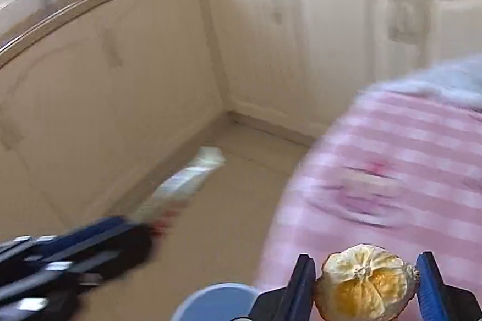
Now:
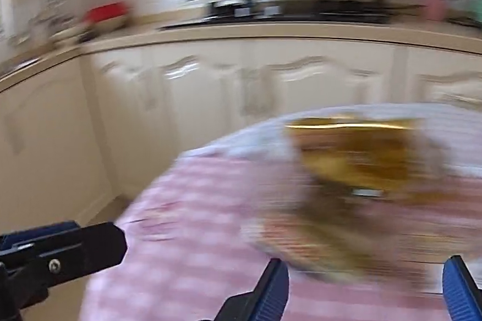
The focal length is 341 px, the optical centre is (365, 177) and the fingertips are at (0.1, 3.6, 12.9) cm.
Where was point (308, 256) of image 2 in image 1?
out of view
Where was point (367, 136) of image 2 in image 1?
out of view
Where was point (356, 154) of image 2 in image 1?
out of view
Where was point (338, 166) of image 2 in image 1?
out of view
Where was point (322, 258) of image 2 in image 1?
out of view
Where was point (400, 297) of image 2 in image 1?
out of view
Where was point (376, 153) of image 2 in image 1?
out of view
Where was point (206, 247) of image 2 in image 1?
[461, 249]
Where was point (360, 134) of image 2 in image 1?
out of view
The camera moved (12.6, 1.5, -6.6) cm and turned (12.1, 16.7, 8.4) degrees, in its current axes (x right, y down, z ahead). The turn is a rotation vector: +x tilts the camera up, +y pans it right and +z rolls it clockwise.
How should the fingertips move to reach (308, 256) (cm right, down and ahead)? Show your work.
Same point in image 1: out of view, so can't triangulate
Depth by eye ~ 21.8 cm
Right of the camera ~ -3.8 cm
Down from the camera ~ 5.3 cm
From the fingertips = (right, down, depth) - fingertips = (-3.8, 5.3, 21.8) - (0.1, 3.6, 12.9) = (-3.9, 1.7, 8.9) cm
Between the fingers? no
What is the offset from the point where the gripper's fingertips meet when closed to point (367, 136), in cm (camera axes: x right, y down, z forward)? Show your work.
Same point in image 1: out of view, so can't triangulate
Depth by eye ~ 24.7 cm
Right of the camera = (x - centre x) * depth / focal length = (367 - 365) * 24.7 / 341 = 0.1 cm
Down from the camera = (y - centre y) * depth / focal length = (136 - 177) * 24.7 / 341 = -3.0 cm
From the fingertips = (right, down, depth) - fingertips = (0.1, -3.0, 24.7) - (0.1, 3.6, 12.9) = (0.0, -6.6, 11.8) cm
Between the fingers? no
